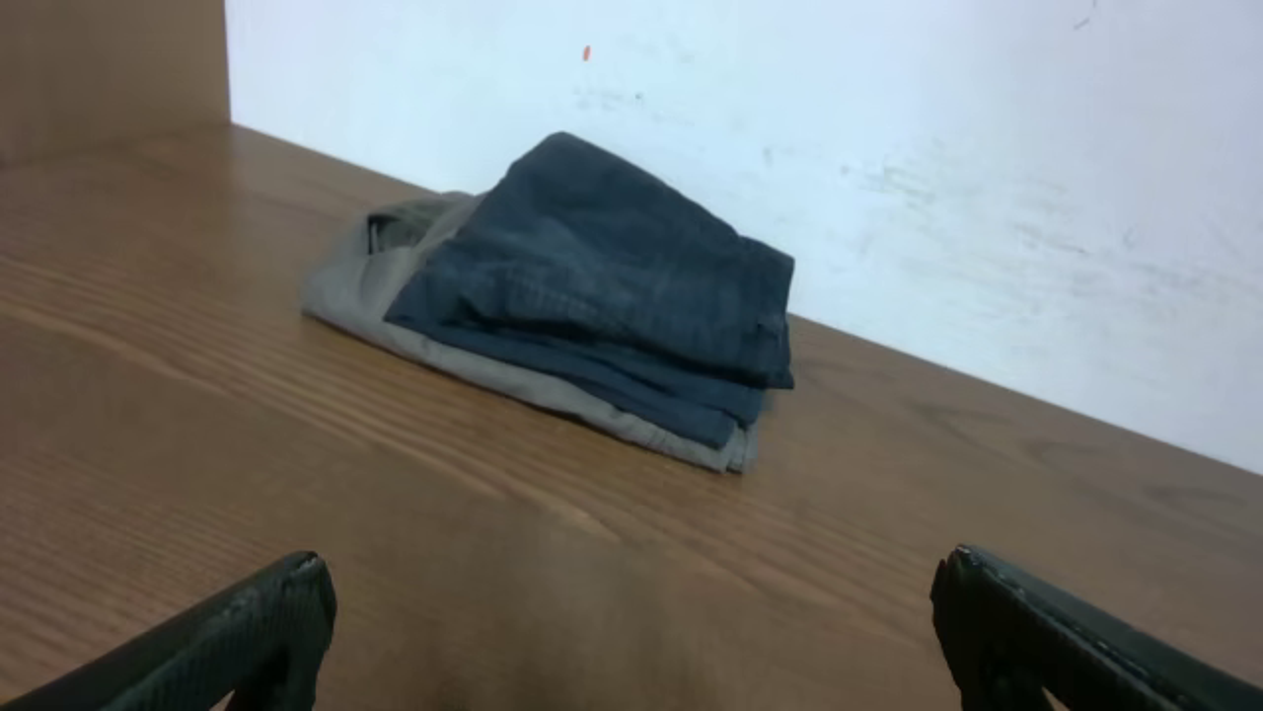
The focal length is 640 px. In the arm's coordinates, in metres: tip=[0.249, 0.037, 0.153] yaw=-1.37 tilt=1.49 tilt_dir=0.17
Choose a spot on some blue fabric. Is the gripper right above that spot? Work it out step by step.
Blue fabric: at (594, 283)
Going straight down, the gripper lands: below the image
Error right in the image ~ 0.002 m
Error up in the image ~ 0.296 m
Image right, in the arm's axes = (cos(yaw), sin(yaw)) = (cos(-1.37), sin(-1.37)) = (0.199, -0.980)
Image up, in the arm's axes = (-sin(yaw), cos(yaw)) = (0.980, 0.199)
Move = error right * image right + error up * image up = 0.002 * (0.199, -0.980) + 0.296 * (0.980, 0.199) = (0.290, 0.057) m
Goal = tip + move = (0.249, 0.037) + (0.290, 0.057) = (0.539, 0.094) m
Distance to move = sqrt(0.290**2 + 0.057**2) = 0.296 m
Lined up (within 0.02 m)? 0.296 >= 0.02, so no
